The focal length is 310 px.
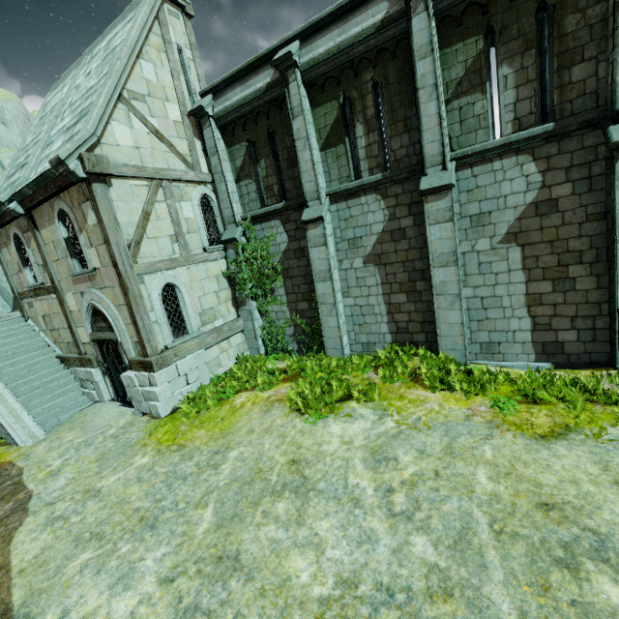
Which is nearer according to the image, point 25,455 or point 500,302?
point 500,302

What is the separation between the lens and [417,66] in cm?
762

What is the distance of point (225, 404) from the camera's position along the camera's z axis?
9133 mm

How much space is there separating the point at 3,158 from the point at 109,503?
22.3m

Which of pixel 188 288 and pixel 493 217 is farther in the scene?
pixel 188 288

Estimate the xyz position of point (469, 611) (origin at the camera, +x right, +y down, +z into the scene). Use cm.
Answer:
(176, 333, 341)

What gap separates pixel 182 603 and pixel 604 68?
12183 millimetres

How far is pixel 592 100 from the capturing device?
21.8ft

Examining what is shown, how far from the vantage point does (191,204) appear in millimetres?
11023

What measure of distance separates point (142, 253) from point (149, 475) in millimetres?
6102

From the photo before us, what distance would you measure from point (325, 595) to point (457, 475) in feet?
8.56

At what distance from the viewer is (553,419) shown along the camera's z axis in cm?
567

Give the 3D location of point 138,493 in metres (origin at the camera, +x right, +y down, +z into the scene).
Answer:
(-3.60, 3.89, 6.53)

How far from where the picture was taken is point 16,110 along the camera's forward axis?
66.6 ft

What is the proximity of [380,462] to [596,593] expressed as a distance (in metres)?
3.01

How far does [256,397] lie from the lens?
905 centimetres

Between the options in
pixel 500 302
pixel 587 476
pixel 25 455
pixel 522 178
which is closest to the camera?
pixel 587 476

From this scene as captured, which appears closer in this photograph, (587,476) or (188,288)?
(587,476)

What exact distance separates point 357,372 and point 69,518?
23.7 ft

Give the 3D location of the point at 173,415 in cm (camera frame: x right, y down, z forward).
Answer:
(-413, 322, 941)

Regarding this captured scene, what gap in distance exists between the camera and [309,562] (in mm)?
4418

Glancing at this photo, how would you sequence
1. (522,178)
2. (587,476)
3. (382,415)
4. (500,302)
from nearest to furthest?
(587,476) < (382,415) < (522,178) < (500,302)

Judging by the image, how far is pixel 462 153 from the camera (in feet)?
25.9
